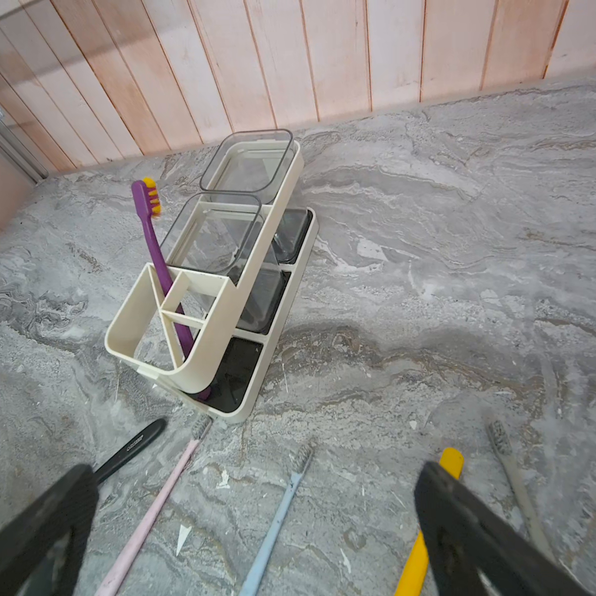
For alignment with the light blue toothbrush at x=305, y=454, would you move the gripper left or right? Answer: Right, I think.
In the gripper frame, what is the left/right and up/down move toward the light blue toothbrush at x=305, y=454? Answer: You'd move 3.5 cm right and 13.1 cm down.
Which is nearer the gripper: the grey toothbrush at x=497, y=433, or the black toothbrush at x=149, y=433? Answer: Should be the grey toothbrush.
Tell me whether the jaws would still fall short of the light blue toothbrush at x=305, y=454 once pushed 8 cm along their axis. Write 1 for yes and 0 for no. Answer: 1
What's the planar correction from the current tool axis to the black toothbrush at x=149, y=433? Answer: Shift 10.7 cm left and 16.9 cm down.
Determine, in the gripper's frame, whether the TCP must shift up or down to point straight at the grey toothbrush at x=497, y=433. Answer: Move down.
